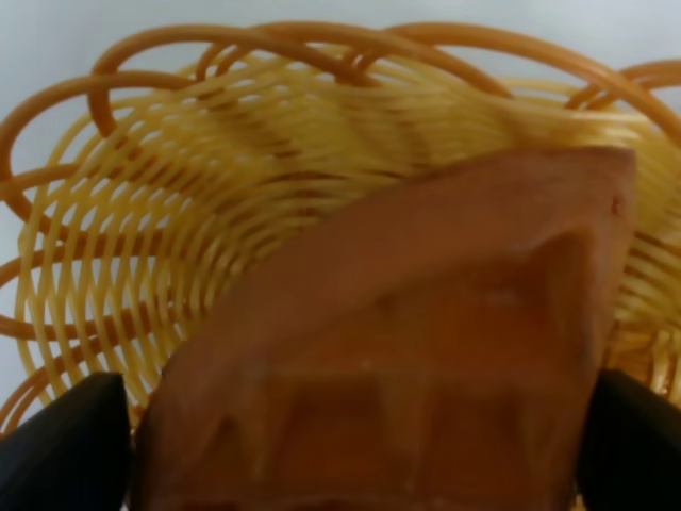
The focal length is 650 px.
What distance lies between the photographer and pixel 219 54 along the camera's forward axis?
11.3cm

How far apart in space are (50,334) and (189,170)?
0.158 ft

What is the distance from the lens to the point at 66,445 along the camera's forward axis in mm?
91

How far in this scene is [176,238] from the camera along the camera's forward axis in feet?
0.50

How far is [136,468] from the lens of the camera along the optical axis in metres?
0.11

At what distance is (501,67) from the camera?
5.65 inches

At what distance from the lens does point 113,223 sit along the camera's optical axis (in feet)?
0.47

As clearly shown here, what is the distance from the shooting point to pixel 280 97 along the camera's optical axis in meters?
0.12

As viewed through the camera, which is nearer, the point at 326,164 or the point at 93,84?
the point at 93,84

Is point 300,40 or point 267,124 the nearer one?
point 300,40

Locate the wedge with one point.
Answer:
[426,350]

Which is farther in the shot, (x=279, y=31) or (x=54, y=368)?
(x=54, y=368)

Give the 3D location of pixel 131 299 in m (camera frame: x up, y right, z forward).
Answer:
(-0.010, -0.049, 0.152)

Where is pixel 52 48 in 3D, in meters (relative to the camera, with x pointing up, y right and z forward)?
(0.053, -0.074, 0.167)

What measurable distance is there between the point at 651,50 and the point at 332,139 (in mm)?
70

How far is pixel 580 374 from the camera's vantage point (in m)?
0.08

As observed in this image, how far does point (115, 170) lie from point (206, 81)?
3.4 centimetres
